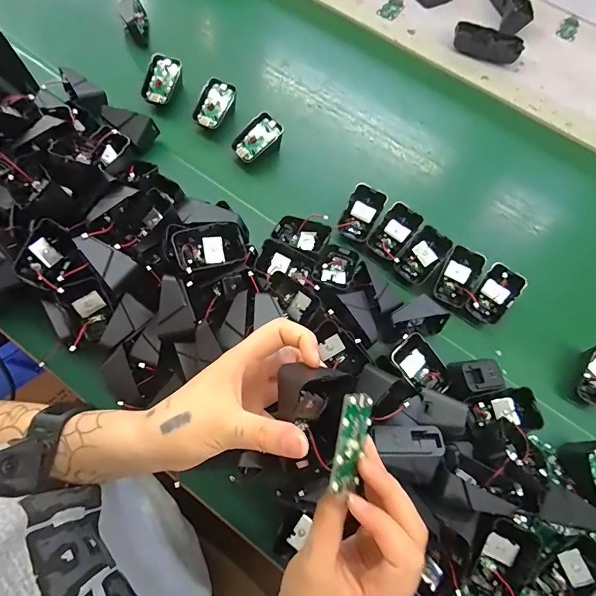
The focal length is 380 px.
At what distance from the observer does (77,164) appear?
0.40 metres

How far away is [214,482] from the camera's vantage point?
389mm

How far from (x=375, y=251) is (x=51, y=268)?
1.215ft

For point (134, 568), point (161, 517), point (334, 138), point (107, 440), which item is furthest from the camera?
point (334, 138)

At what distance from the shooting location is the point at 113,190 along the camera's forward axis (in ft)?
1.36

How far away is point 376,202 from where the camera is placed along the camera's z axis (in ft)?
1.61

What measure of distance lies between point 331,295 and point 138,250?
0.22 meters

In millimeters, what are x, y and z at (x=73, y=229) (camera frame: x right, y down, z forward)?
(-245, -75, 417)

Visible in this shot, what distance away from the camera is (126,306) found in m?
0.41

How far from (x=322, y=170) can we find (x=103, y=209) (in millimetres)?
302

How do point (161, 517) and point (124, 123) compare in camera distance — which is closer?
point (161, 517)

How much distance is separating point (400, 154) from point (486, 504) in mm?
452

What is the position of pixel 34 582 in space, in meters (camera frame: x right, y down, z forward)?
(-0.143, 0.155, 0.208)

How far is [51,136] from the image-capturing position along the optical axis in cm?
42.5

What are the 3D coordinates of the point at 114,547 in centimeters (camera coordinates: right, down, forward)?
(-13.6, 18.5, 28.4)

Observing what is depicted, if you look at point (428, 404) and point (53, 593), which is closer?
point (53, 593)

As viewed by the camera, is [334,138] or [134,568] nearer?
[134,568]

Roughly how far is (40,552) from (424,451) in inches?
11.10

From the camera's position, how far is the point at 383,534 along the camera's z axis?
0.723 feet

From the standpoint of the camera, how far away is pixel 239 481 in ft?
1.27

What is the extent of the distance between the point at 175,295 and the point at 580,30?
85.7 centimetres

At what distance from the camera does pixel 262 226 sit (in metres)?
0.54

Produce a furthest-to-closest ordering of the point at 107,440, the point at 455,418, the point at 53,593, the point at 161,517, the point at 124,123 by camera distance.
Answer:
the point at 124,123
the point at 161,517
the point at 455,418
the point at 107,440
the point at 53,593
